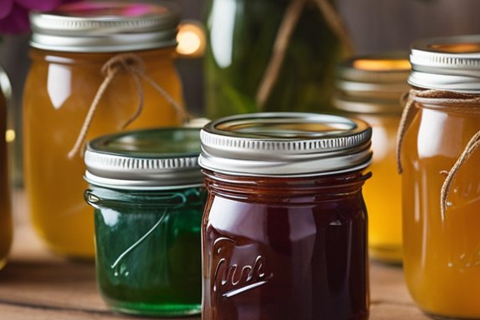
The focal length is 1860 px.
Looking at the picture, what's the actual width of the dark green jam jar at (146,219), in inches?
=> 1.9 in.
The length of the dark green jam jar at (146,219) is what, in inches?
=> 3.3 in.
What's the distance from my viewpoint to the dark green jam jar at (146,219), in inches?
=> 33.5 in.
